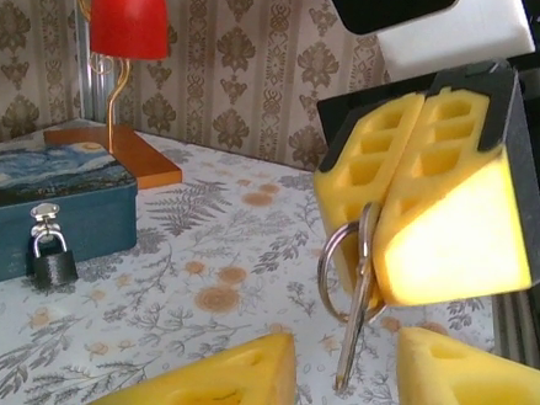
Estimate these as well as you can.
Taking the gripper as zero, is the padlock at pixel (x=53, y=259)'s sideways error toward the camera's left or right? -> Left.
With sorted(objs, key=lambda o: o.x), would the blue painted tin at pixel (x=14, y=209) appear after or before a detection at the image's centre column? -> Before.
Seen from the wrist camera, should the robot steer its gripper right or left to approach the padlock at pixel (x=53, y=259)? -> Left.
